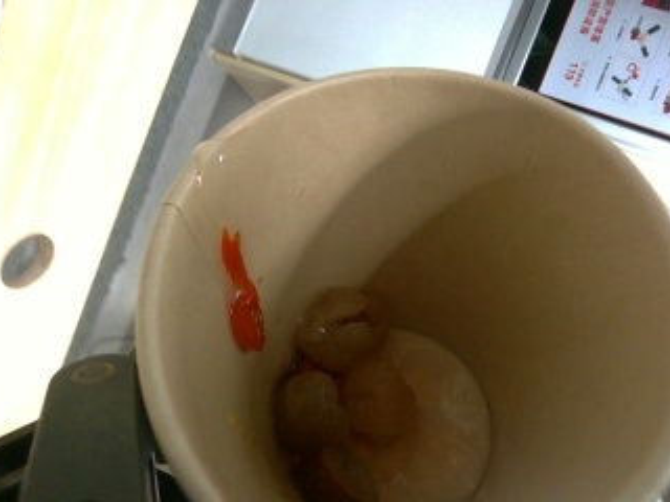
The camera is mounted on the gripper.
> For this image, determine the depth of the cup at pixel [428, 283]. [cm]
roughly 14.0 centimeters
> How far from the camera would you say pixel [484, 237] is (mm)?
roughly 110 millimeters
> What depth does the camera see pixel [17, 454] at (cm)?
roughly 6.6 centimeters
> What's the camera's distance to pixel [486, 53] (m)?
roughly 1.365 meters
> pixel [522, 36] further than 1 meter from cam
yes
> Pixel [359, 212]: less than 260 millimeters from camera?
yes
